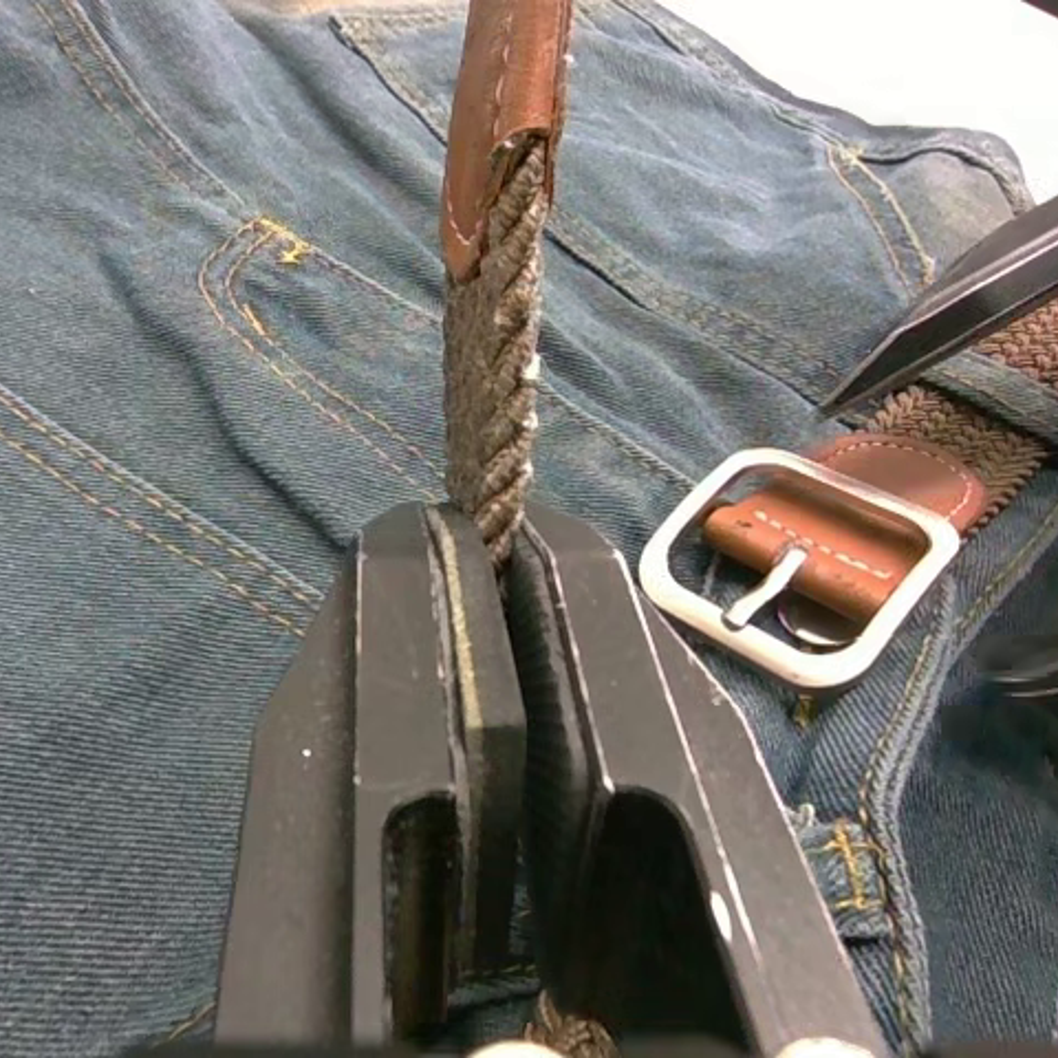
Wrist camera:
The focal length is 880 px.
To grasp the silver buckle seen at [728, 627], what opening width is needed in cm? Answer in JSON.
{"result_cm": 4.3}
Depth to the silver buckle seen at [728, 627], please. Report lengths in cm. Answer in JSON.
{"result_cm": 14.5}
